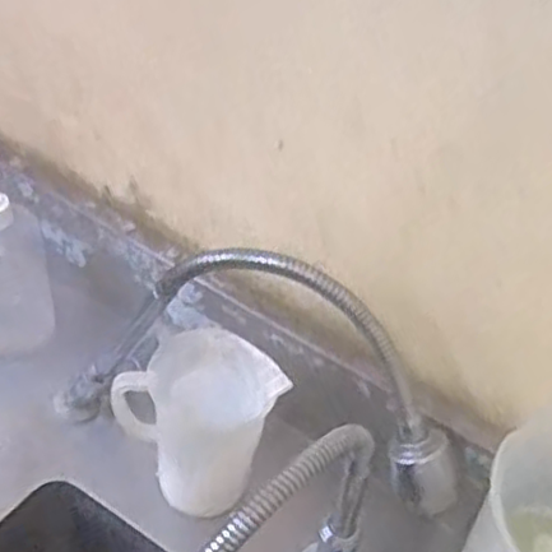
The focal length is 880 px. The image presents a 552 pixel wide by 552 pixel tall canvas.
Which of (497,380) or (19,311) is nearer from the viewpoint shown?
(497,380)

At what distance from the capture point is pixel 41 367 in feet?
2.510

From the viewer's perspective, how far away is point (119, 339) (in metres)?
0.746

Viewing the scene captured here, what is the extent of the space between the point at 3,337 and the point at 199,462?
0.228 metres

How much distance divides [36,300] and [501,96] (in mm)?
443

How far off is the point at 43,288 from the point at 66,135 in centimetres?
13.5

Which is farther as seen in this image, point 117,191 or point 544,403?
point 117,191

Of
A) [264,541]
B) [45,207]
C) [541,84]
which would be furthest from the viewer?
[45,207]

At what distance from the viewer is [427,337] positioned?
1.985 feet

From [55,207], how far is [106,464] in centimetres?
22.8

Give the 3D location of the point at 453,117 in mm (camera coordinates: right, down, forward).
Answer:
(106, -94, 541)

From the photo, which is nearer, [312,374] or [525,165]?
[525,165]

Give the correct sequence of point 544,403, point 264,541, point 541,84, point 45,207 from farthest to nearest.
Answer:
point 45,207
point 264,541
point 544,403
point 541,84

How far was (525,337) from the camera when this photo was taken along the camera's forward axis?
566 mm

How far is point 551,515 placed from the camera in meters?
0.582

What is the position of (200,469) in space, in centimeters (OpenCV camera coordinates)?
(-5.9, 15.3, 68.2)

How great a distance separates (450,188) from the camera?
1.831 ft

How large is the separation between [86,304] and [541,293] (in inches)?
15.57

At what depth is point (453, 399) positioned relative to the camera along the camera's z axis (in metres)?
0.611

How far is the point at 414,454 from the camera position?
23.87 inches

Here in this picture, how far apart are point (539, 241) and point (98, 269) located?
0.385 meters

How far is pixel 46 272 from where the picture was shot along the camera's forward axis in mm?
761

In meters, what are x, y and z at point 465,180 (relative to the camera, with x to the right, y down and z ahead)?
(0.115, -0.057, 0.547)
